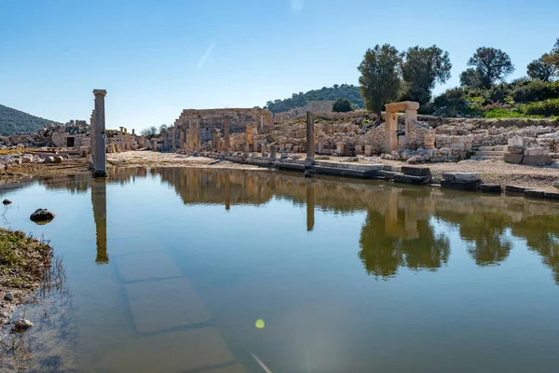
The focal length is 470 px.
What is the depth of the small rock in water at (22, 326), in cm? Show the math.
Opposite edges: (13, 325), (32, 325)
True size ≈ 18.0 cm
Size in the image = 32 - 13 = 19 px
Distance = focal length × true size / size in the image = 470 × 18.0 / 19 = 445.3 cm
